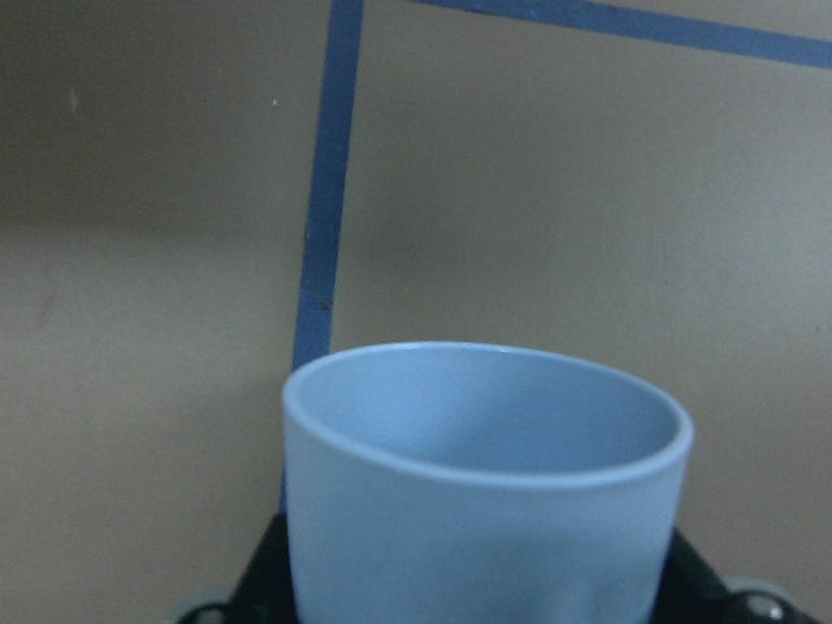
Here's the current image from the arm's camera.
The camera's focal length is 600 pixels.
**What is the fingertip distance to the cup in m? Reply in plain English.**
It measures 0.057m.

